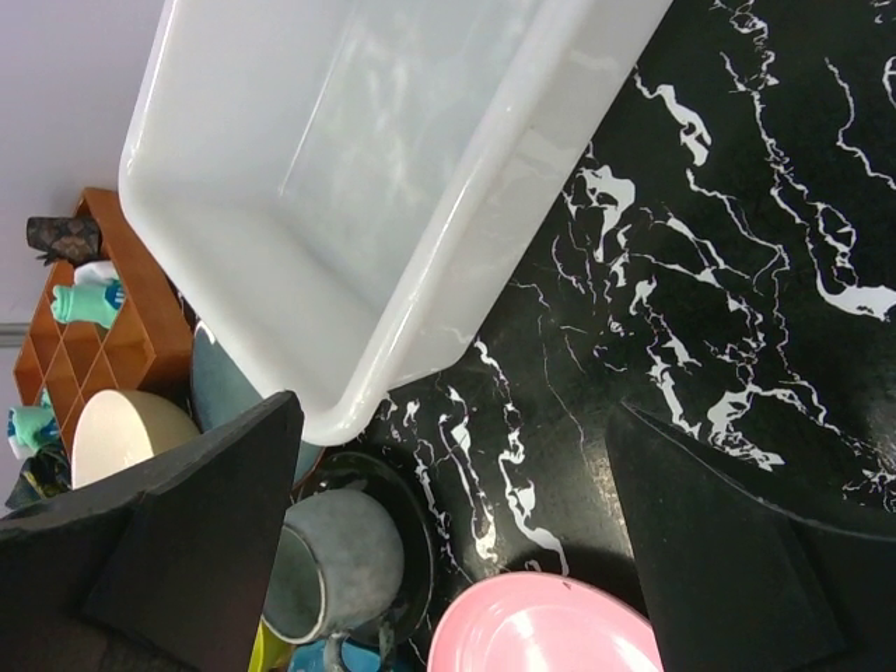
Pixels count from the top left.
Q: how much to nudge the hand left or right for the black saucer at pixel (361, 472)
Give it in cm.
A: 7 centimeters left.
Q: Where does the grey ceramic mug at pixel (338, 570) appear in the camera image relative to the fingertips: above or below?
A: Below.
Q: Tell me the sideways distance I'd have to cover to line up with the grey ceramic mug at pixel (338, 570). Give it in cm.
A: 7 centimeters left.
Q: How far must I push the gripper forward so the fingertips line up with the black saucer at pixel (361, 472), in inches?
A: Approx. 4 inches.
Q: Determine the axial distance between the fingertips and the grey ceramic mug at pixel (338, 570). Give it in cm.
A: Approx. 3 centimeters.
